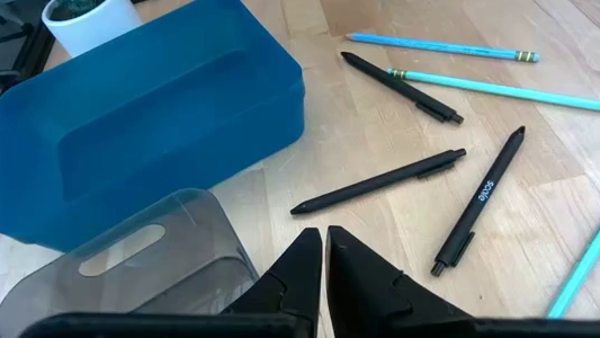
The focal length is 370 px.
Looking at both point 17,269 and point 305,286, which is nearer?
point 305,286

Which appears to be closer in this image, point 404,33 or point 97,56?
point 97,56

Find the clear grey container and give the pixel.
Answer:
(141,266)

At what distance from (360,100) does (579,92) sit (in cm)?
18.0

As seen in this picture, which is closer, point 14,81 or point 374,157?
point 374,157

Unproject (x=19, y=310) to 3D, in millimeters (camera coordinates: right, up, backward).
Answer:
(-160, -81, -200)

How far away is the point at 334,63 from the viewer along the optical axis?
0.386 meters

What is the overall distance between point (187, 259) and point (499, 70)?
1.040 feet

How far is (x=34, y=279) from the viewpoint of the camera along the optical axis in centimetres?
20.5

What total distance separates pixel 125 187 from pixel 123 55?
17.6 cm

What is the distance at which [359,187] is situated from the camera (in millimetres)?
287

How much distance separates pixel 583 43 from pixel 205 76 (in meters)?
0.373

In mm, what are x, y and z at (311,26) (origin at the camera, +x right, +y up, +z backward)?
(13, 167, -432)

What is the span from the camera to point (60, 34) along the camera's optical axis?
1.343 ft

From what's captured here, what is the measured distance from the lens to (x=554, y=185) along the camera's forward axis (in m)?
0.266

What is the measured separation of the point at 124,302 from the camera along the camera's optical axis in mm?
257

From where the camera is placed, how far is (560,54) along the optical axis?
338mm

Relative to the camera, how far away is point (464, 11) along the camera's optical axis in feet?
1.304
